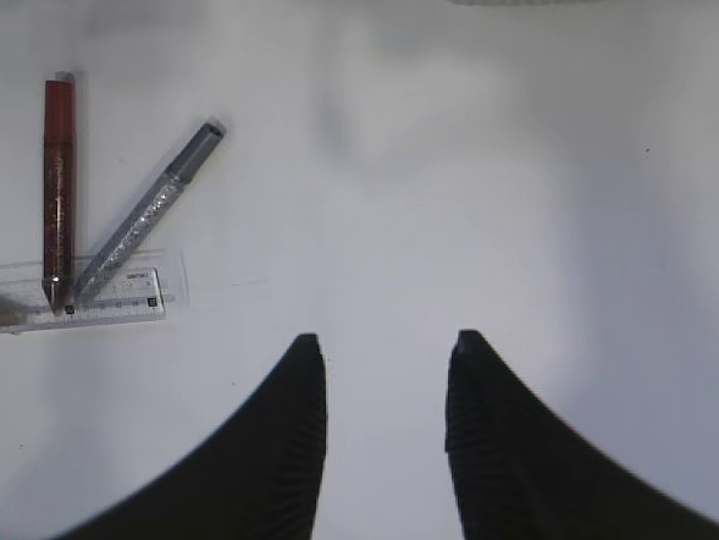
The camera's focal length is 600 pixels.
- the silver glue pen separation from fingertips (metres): 0.228
